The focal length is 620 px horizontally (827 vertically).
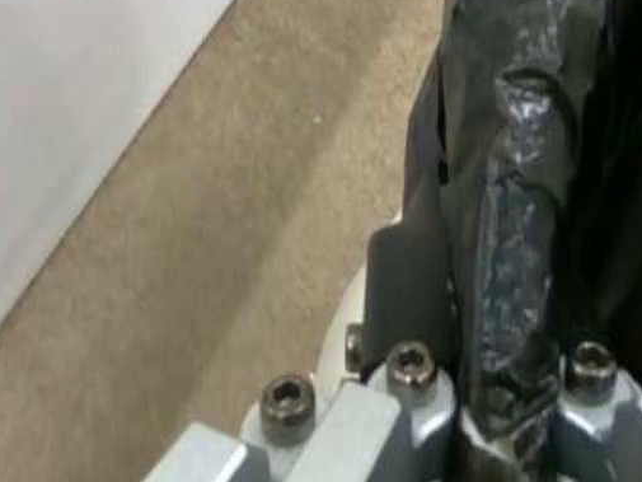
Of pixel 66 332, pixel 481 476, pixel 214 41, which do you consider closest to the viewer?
pixel 481 476

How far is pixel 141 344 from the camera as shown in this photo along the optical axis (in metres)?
0.521

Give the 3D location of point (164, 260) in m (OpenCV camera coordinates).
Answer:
(-0.129, 0.011, 0.544)

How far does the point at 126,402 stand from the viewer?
0.506 m

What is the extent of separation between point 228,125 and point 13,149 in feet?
0.645

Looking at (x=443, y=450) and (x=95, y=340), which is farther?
(x=95, y=340)

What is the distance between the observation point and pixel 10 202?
18.04 inches

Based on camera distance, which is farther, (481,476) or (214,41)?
(214,41)

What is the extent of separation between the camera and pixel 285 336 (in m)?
0.535

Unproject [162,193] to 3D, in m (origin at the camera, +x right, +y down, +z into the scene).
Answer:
(-0.135, -0.031, 0.562)

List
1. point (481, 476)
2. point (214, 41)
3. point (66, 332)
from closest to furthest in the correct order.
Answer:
point (481, 476)
point (66, 332)
point (214, 41)

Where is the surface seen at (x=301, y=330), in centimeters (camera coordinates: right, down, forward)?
(-1.4, 5.6, 53.8)

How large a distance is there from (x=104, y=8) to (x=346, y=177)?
0.233m

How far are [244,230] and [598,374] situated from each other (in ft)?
1.579

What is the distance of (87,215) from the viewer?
54.9 centimetres

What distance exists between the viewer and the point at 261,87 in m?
0.608

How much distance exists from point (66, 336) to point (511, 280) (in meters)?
0.478

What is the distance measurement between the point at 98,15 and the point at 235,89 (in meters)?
0.169

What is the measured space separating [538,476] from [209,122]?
527 millimetres

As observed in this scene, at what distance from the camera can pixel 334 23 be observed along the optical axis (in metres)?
0.644

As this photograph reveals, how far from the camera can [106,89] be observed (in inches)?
19.77

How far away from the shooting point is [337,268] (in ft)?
1.831

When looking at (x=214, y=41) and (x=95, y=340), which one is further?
(x=214, y=41)
